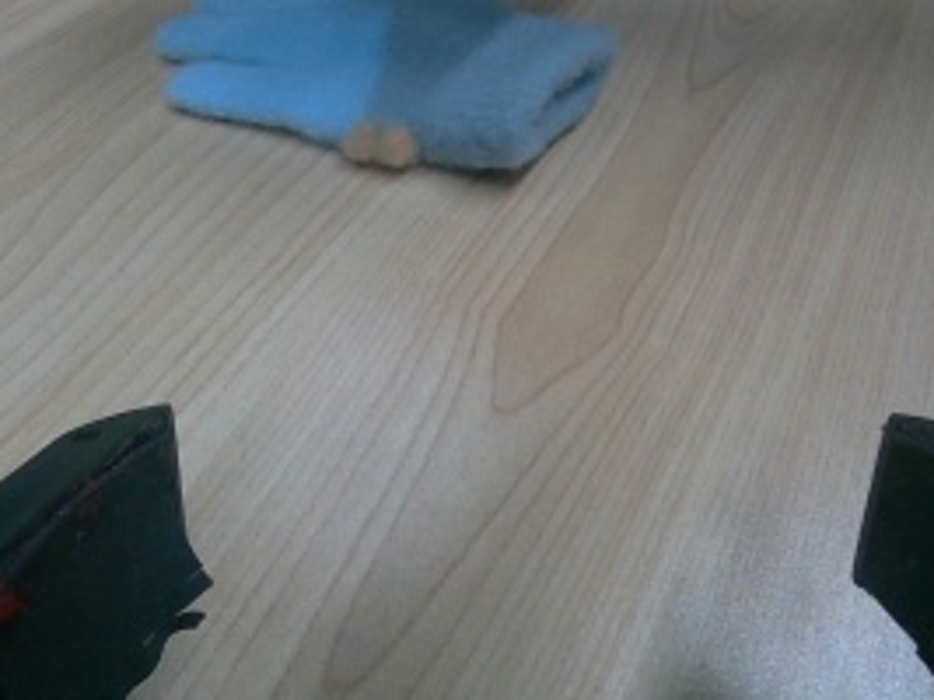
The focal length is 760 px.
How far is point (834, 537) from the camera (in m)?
0.129
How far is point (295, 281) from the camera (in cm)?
16.6
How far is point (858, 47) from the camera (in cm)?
23.0
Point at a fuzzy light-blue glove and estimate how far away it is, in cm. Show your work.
Position in the image: (442, 82)
Edge pixels: (169, 85), (599, 85)
Apparent size = 599 - 169 = 430 px
Real size ≈ 11.7 cm
Depth = focal length × real size / apparent size = 760 × 11.7 / 430 = 20.7 cm
